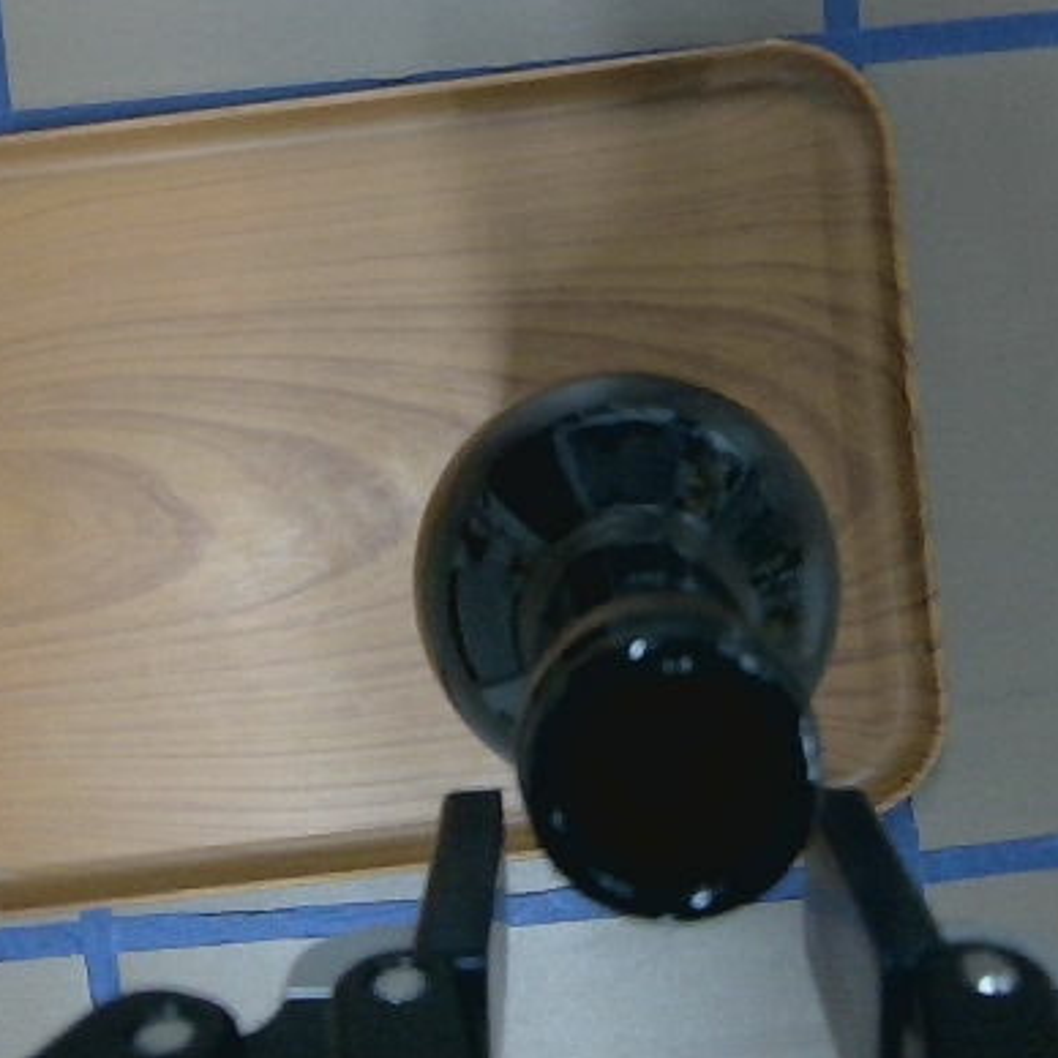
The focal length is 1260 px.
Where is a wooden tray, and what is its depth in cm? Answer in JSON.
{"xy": [151, 374], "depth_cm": 36.4}
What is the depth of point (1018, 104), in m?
0.359
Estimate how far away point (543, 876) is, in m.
0.379
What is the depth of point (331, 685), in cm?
37.1
